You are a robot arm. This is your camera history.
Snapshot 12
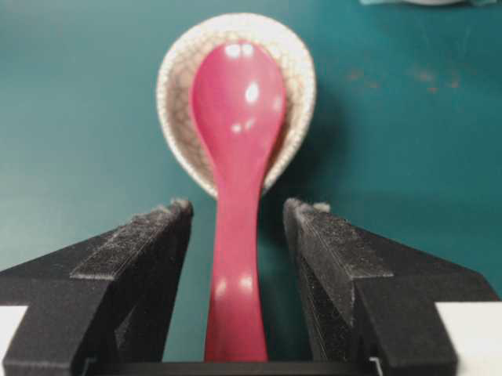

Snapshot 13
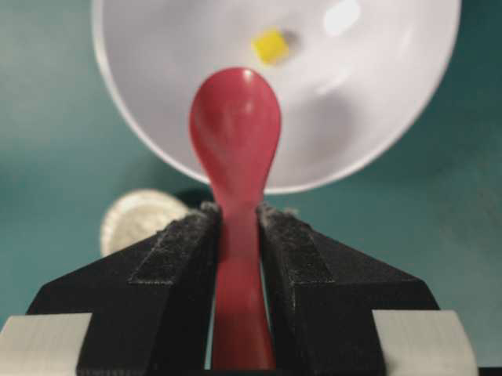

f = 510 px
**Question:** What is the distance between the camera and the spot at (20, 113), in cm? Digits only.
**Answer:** 32.2

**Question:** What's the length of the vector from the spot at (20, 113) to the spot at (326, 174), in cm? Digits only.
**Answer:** 20.9

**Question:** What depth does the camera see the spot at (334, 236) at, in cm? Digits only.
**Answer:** 29.3

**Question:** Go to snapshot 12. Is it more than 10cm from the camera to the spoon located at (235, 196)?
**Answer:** Yes.

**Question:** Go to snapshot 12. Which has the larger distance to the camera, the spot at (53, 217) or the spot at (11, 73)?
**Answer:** spot at (11, 73)

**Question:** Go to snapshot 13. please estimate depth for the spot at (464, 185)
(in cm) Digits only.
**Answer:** 27.2

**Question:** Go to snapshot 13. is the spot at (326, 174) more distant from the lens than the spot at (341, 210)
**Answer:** No.

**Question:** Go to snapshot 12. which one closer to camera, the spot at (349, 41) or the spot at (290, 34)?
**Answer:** spot at (290, 34)

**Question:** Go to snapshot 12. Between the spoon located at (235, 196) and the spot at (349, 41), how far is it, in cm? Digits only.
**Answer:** 11.7

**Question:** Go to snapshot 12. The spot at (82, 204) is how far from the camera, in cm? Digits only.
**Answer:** 20.9

